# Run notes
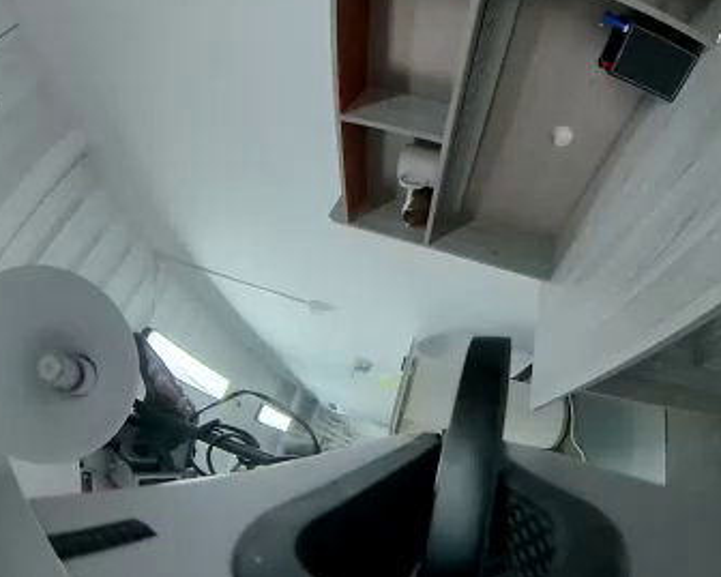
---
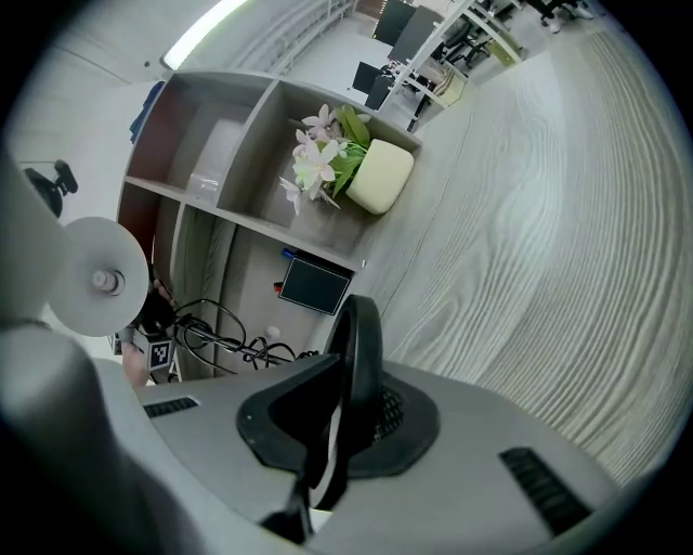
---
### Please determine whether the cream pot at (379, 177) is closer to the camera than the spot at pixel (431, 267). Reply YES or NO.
NO

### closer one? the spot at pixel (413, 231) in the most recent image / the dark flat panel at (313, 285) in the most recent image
spot at pixel (413, 231) in the most recent image

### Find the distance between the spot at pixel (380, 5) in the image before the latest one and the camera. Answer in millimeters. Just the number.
503

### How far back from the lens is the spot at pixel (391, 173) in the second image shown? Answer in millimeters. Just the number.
230

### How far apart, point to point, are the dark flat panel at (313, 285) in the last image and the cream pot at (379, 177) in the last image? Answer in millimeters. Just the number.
222

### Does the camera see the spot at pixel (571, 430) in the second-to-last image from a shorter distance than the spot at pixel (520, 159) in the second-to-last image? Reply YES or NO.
NO

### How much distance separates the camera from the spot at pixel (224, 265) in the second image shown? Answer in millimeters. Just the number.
361

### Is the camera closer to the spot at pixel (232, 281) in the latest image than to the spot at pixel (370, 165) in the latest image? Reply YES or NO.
NO

